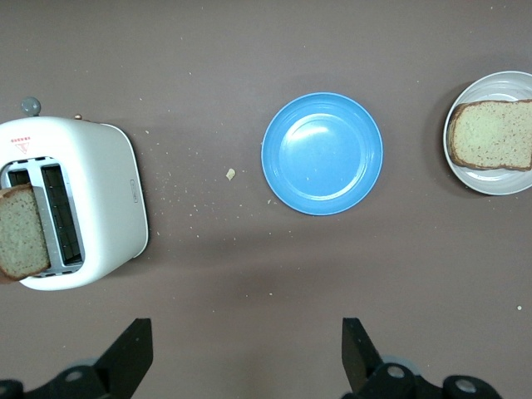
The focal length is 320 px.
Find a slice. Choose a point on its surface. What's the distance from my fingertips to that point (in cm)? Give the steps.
Where the fingertips would meet: pixel (248, 324), depth ~ 16.4 cm
Slice: pixel (490, 132), depth ~ 52.3 cm
Forward = object depth - fingertip depth = 52.3 - 16.4 = 35.9 cm
Right of the fingertips ~ 37.4 cm
Down from the fingertips ~ -17.8 cm
Total distance = sqrt(forward**2 + right**2 + down**2) = sqrt(35.9**2 + 37.4**2 + (-17.8)**2) = 54.8 cm
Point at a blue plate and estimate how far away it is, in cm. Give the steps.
Pixel: (322, 145)
Opposite edges: (322, 92), (322, 214)
Apparent span = 214 - 92 = 122 px
Real span ~ 20.0 cm
Distance = focal length * real span / apparent span = 320 * 20.0 / 122 = 52.5 cm
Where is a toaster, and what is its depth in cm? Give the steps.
Pixel: (78, 164)
Opposite edges: (57, 117), (89, 282)
Apparent span = sqrt((89 - 57)**2 + (282 - 117)**2) = 168 px
Real span ~ 21.0 cm
Distance = focal length * real span / apparent span = 320 * 21.0 / 168 = 40.0 cm
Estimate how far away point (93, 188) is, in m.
0.407
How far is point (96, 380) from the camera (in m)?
0.101
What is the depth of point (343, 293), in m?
0.582
